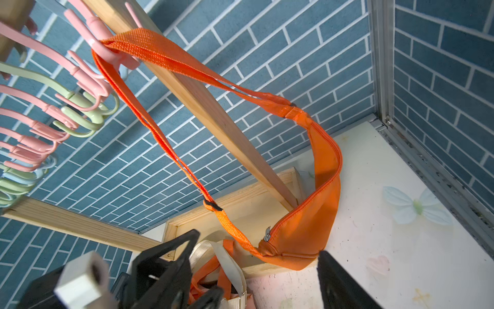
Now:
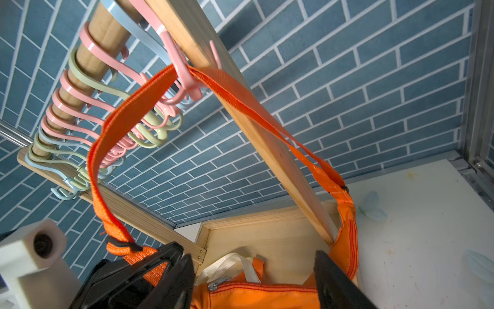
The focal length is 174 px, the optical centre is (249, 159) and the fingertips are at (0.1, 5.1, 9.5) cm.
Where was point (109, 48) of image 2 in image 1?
[8, 18]
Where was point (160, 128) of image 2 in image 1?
[93, 112]
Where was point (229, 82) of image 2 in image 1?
[150, 38]
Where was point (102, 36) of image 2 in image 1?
out of view
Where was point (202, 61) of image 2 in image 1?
[124, 28]
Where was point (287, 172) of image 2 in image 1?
[233, 140]
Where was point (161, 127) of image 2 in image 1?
[94, 109]
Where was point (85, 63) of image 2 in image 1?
out of view
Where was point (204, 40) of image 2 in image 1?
[120, 4]
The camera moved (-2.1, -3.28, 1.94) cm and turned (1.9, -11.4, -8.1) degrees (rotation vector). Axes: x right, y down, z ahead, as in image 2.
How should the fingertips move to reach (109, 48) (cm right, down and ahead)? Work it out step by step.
In image 1: (8, 18)
Lens distortion: small, but non-square pixels can throw off triangulation
Depth ≈ 17.6 cm
Right of the camera ≈ -14.2 cm
Down from the camera ≈ -10.6 cm
From the fingertips = (right, down, depth) - fingertips = (-14.2, -10.6, 17.6) - (0.1, 5.1, 9.5) = (-14.3, -15.7, 8.1) cm
Between the fingers? no
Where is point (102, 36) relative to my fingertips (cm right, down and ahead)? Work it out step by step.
In image 1: out of view, so can't triangulate
Depth ≈ 16.7 cm
Right of the camera ≈ -14.2 cm
Down from the camera ≈ -11.1 cm
From the fingertips = (right, down, depth) - fingertips = (-14.2, -11.1, 16.7) - (0.1, 5.1, 9.5) = (-14.3, -16.2, 7.2) cm
Between the fingers? no
